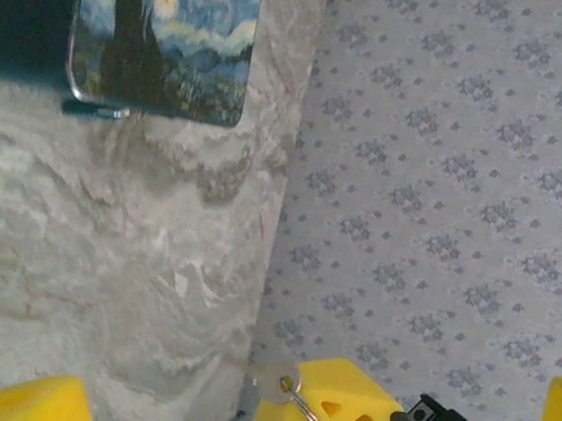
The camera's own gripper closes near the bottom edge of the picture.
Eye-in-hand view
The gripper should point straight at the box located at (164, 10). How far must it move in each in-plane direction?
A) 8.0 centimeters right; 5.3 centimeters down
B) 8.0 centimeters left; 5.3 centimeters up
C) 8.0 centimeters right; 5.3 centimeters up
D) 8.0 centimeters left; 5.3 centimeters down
B) 8.0 centimeters left; 5.3 centimeters up
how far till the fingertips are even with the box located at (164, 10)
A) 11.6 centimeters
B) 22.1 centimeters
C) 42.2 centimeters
B) 22.1 centimeters
